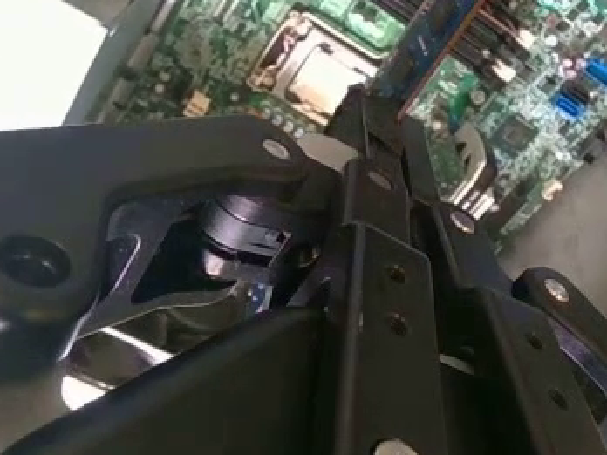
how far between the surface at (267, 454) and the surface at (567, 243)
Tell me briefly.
The distance from the surface at (267, 454) to the surface at (567, 243) is 348 millimeters.

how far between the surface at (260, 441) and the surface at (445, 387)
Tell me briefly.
The distance from the surface at (260, 441) to the surface at (445, 387) is 28 millimeters.

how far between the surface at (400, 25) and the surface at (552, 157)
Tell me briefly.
The distance from the surface at (400, 25) to the surface at (552, 157) is 123 millimeters.

